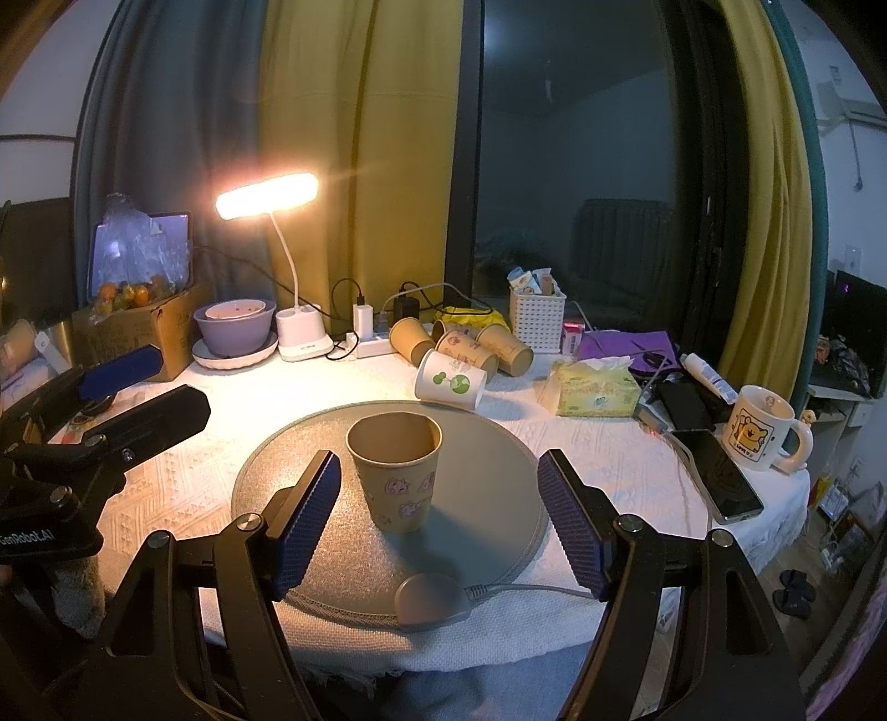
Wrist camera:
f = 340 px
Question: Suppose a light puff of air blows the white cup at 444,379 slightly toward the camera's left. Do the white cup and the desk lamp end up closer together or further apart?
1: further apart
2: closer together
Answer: 2

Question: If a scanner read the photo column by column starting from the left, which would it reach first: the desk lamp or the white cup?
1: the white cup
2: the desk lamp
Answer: 2

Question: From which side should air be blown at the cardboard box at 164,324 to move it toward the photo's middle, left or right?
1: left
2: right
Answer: 1

